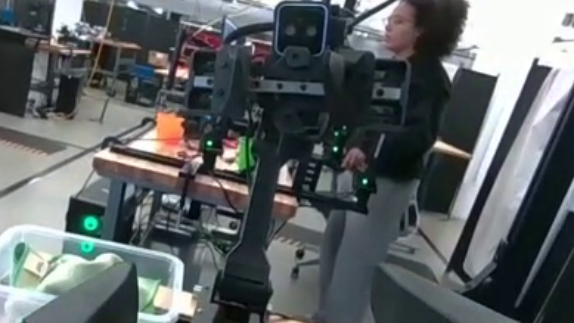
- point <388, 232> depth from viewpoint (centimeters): 203.7
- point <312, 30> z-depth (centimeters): 45.2
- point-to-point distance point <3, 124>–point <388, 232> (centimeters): 469.0
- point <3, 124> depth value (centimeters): 498.8
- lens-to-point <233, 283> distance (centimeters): 70.4
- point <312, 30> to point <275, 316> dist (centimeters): 59.3
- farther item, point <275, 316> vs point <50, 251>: point <275, 316>
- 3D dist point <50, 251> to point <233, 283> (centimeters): 27.3
